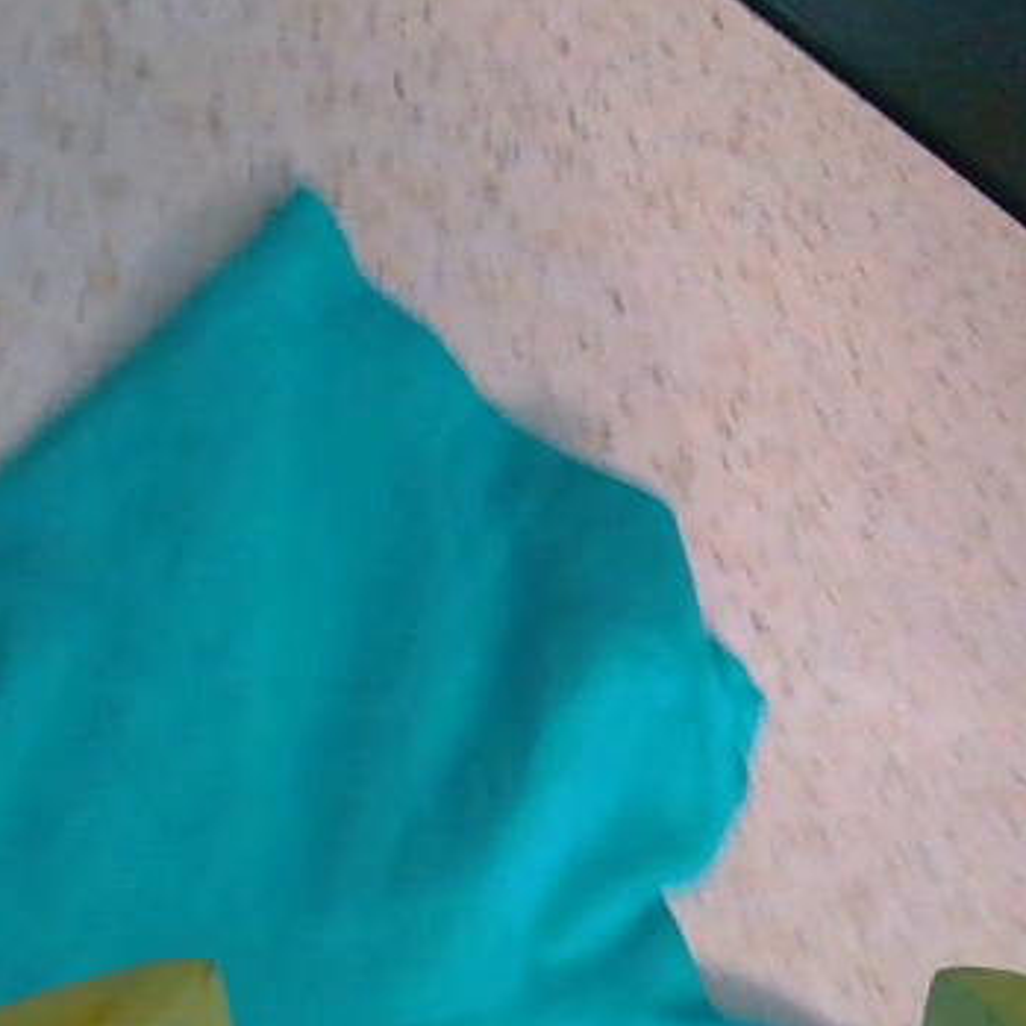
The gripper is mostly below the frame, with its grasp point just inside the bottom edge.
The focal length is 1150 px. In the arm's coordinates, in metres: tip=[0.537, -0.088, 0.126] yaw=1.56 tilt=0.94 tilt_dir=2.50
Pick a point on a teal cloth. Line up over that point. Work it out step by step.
Teal cloth: pixel (295, 677)
Spot straight below the gripper: (139, 954)
Gap right in the image ≈ 0.021 m
Gap up in the image ≈ 0.044 m
Image right, in the arm's axes = (cos(yaw), sin(yaw)) = (cos(1.56), sin(1.56)) = (0.011, 1.000)
Image up, in the arm's axes = (-sin(yaw), cos(yaw)) = (-1.000, 0.011)
Move = gap right · image right + gap up · image up = 0.021 · (0.011, 1.000) + 0.044 · (-1.000, 0.011) = (-0.044, 0.021) m
New position = tip + move = (0.537, -0.088) + (-0.044, 0.021) = (0.493, -0.067) m
Length of the move = √((-0.044)² + 0.021²) = 0.049 m
Already lined up (within 0.02 m)? 0.049 ≥ 0.02, so no
